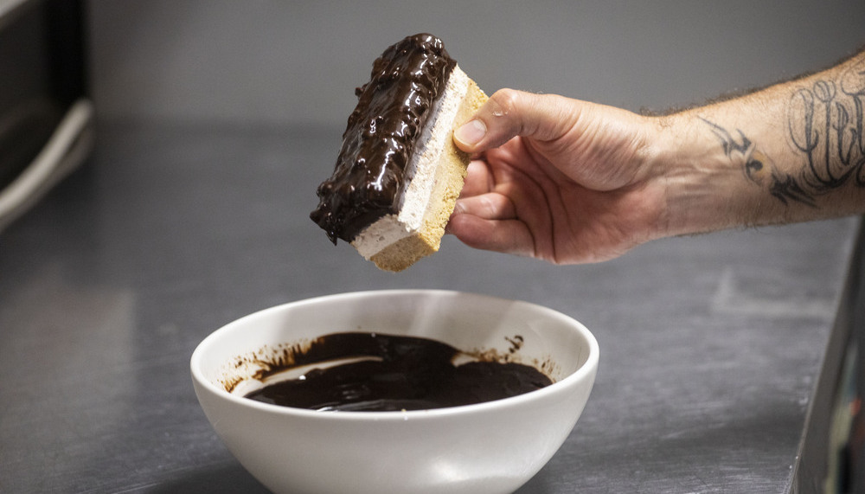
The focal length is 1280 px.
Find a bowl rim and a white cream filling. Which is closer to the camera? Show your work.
Bowl rim: at (407, 413), depth ≈ 60.7 cm
White cream filling: at (419, 173), depth ≈ 73.4 cm
Depths: 60.7 < 73.4
Closer to the camera: bowl rim
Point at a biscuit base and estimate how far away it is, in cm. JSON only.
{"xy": [438, 196], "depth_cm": 76.4}
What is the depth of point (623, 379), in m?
0.858
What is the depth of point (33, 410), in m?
0.810
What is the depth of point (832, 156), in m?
0.857
